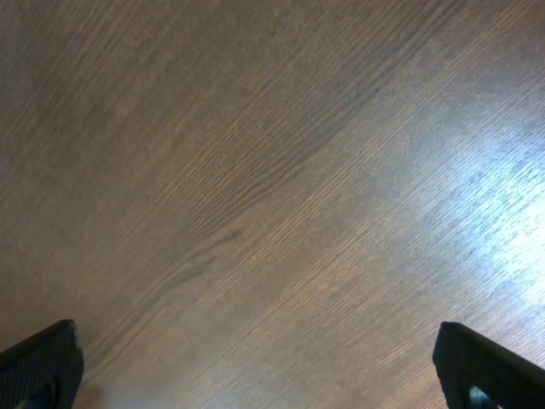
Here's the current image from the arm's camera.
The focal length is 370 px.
- Depth of pixel (x=305, y=225) from the viewer in inches? Round it. Just the number.
= 12
- Is pixel (x=127, y=85) more than 5 in from where the picture was taken?
= yes
- Compute the depth of pixel (x=243, y=25) in camera coordinates. I need it in inches. Round it. Just the number.
= 11
- depth of pixel (x=139, y=225)
I need it in inches. Round it. Just the number.
= 13
- I'd like to know the distance between pixel (x=243, y=25) and pixel (x=305, y=225). I need it in inches. Round it. Just the number.
= 6
- Judging from the image, how far is pixel (x=139, y=225) from pixel (x=365, y=312) in inches? Round it. Just the number.
= 9
- Along the viewing direction, how far away is pixel (x=305, y=214) in inches? Round it. Just the number.
= 12
